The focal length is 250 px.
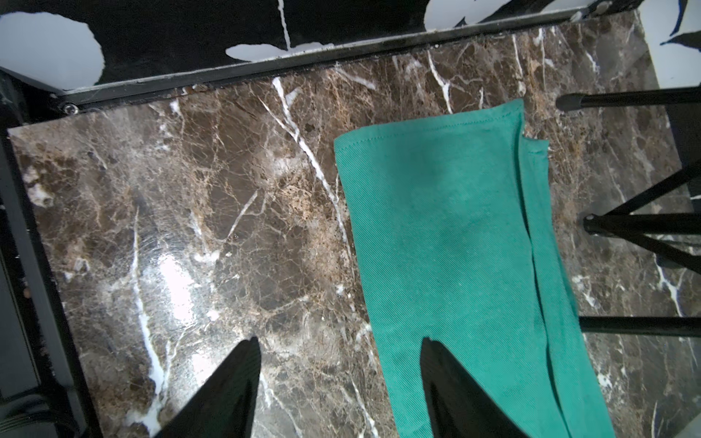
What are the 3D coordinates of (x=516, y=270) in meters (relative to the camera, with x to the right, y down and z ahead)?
(0.179, 0.055, 0.256)

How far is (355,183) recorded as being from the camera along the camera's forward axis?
0.23m

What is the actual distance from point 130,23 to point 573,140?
1.530 ft

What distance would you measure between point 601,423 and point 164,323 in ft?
1.46

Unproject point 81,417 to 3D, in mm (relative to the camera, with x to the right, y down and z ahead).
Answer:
(-187, 135, 173)

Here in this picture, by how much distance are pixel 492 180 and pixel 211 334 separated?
0.984ft

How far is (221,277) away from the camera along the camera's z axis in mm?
201

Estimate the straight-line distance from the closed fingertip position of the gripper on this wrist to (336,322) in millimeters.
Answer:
131

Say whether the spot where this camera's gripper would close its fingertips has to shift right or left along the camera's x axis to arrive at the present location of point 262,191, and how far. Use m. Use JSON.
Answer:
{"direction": "left", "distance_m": 0.073}

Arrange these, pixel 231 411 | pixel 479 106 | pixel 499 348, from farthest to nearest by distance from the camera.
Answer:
pixel 479 106, pixel 499 348, pixel 231 411

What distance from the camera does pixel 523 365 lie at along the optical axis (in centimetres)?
24.4

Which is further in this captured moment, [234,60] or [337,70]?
[234,60]

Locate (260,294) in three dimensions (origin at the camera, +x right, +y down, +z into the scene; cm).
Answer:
(-7.2, 6.4, 20.7)

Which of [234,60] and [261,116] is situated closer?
[261,116]

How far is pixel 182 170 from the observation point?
199mm

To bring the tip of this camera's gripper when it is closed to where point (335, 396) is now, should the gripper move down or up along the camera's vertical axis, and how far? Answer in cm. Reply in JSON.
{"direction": "down", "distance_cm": 10.0}

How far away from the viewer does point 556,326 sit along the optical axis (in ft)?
0.83

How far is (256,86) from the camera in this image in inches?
8.56

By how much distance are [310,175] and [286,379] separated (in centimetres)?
16.5

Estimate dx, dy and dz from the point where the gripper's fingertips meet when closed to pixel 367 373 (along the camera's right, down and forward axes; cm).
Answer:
(2.0, 8.5, 12.8)

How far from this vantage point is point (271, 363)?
20.5cm

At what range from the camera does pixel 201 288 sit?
0.20 m

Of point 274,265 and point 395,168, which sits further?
point 395,168

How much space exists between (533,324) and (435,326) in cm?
10.7

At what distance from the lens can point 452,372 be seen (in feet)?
0.24

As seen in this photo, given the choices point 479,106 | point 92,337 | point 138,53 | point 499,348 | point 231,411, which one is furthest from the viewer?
point 479,106

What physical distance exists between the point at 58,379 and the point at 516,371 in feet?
1.24
